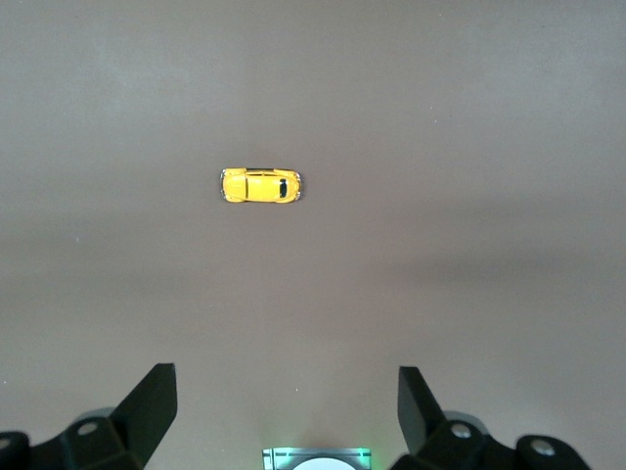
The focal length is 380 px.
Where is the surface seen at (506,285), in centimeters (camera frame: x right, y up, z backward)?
(29.2, -7.5, -57.7)

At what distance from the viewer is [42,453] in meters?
0.102

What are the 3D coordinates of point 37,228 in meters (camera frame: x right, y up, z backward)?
(-0.425, 0.012, -0.574)

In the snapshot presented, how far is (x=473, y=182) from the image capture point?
1.753 feet

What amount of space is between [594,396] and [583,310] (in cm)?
16.5

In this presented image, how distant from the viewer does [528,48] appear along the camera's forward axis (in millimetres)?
483

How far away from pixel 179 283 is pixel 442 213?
1.359ft

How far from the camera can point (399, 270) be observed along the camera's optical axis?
0.576 meters

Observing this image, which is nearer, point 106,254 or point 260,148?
point 260,148

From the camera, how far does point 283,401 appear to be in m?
0.651

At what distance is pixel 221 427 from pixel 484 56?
71.7cm

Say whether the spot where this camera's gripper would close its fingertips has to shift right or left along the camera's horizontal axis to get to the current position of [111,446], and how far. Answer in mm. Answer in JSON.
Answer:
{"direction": "left", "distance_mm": 44}

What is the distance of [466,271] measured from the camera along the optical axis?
573 millimetres

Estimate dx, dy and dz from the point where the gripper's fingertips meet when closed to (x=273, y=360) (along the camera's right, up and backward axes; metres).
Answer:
(-0.059, -0.146, -0.464)

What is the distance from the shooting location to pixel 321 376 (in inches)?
24.95

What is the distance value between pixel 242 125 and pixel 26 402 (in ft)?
2.058

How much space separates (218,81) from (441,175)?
33.3cm

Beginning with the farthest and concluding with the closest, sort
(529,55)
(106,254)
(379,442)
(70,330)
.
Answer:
1. (379,442)
2. (70,330)
3. (106,254)
4. (529,55)

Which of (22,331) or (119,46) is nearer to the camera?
(119,46)

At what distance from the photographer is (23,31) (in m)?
0.496

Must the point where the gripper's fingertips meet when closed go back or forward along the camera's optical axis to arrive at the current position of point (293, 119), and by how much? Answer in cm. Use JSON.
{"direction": "forward", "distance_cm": 35.5}

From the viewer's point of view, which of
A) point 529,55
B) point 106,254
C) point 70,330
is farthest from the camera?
point 70,330

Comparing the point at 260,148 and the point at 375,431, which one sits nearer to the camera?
the point at 260,148

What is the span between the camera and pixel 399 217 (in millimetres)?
552

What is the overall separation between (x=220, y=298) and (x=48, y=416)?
0.409 meters

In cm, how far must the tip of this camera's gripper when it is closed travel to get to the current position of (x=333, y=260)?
41.3

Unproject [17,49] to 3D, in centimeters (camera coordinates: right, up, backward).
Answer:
(-39.9, 25.0, -50.3)
